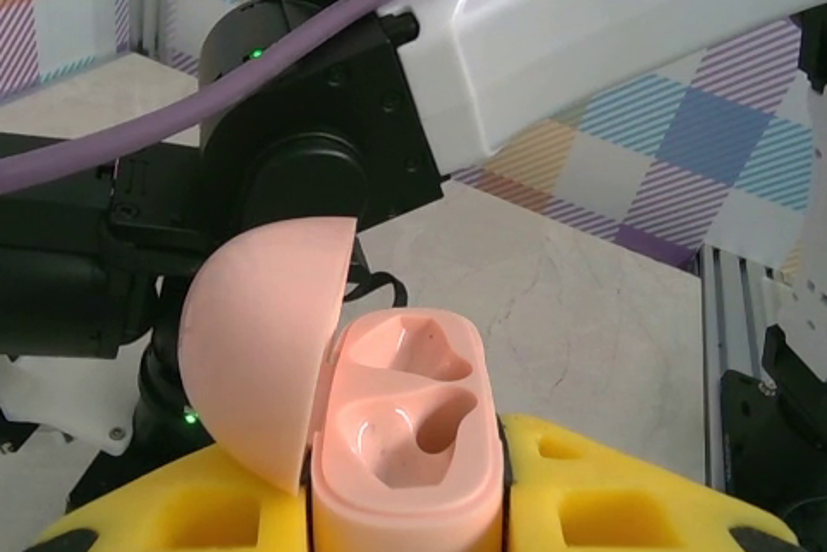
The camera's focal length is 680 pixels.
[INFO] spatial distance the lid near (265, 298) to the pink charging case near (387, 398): 2 centimetres.
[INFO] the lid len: 3 centimetres.
